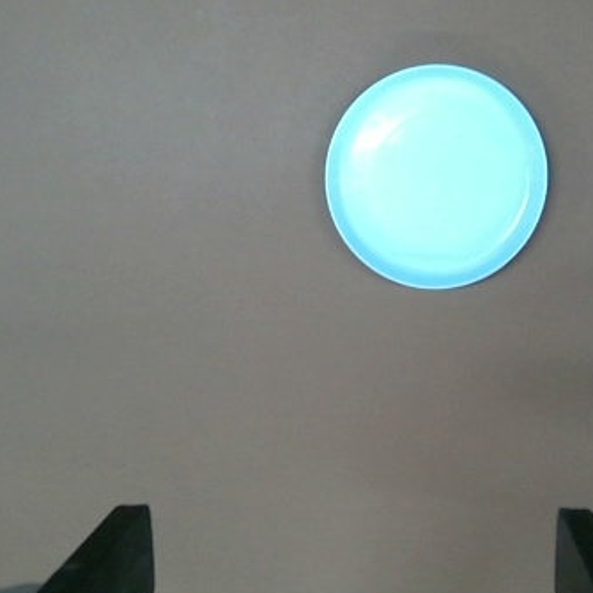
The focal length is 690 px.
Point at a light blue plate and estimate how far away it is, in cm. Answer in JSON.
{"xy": [436, 169], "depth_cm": 58.2}
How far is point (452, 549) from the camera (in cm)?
64.1
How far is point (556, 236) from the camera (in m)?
0.588
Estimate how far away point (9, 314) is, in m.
0.648
